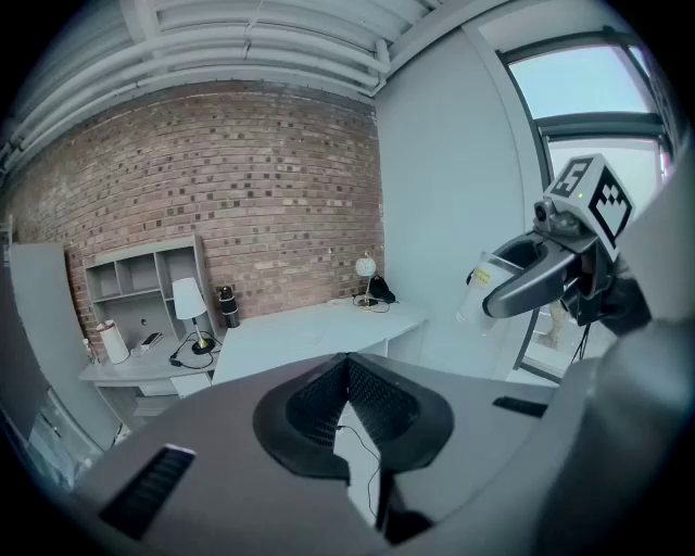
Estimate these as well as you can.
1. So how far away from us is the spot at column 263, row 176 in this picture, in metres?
0.899 metres
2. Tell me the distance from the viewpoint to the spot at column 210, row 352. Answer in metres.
0.643 metres
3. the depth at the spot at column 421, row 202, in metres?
1.060 metres
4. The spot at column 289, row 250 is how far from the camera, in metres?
1.073 metres
